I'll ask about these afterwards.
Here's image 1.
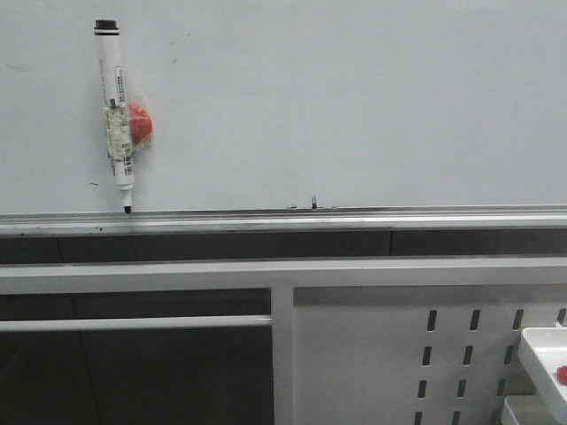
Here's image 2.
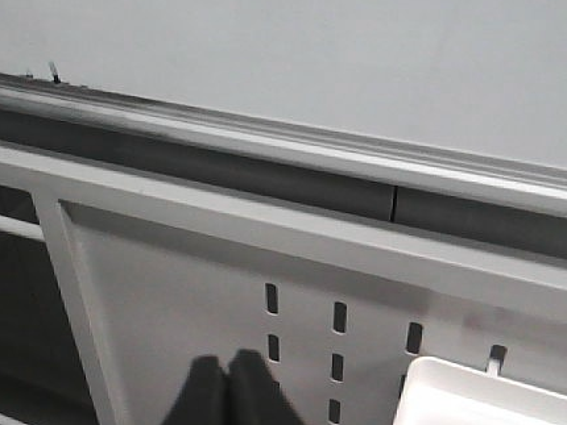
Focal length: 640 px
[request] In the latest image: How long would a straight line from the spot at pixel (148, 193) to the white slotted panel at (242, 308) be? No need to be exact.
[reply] 94 millimetres
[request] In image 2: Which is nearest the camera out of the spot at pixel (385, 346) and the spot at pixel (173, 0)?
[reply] The spot at pixel (173, 0)
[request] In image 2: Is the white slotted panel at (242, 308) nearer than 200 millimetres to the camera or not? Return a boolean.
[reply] False
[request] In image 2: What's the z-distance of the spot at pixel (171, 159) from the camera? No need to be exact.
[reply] 328 millimetres
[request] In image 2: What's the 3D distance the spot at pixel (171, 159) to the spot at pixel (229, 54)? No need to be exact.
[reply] 74 millimetres
